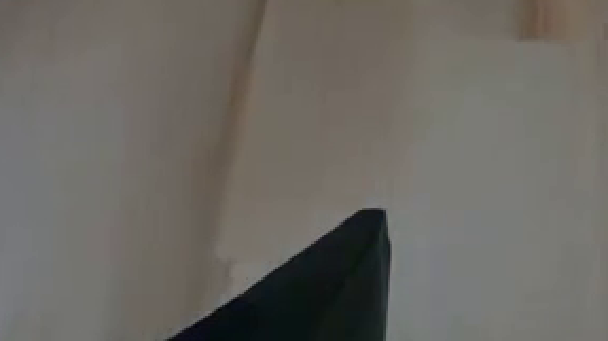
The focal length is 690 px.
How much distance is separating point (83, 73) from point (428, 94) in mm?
94

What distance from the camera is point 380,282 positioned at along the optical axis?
0.097 m

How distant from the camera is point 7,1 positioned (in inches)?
8.50

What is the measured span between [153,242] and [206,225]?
0.043ft

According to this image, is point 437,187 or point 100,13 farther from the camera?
point 100,13

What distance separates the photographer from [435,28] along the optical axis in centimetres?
18.6

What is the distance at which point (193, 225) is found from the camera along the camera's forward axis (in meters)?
0.179

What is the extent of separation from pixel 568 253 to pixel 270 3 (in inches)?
4.22

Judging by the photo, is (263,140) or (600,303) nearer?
(600,303)

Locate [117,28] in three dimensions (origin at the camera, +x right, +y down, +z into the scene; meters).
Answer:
(-0.051, -0.040, 0.206)

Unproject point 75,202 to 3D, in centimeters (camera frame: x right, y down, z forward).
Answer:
(-5.5, 0.7, 18.8)

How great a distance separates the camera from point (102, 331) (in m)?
0.174

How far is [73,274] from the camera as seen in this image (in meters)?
0.181

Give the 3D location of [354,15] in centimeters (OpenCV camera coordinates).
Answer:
(1.5, -4.3, 19.3)

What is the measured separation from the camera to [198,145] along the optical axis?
0.614 feet

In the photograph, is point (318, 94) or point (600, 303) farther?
point (318, 94)

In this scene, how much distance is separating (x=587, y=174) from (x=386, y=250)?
0.083 meters

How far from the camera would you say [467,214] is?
0.545ft

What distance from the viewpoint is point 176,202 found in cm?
18.3

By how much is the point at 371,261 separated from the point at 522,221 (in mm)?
84

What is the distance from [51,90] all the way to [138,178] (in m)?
0.038
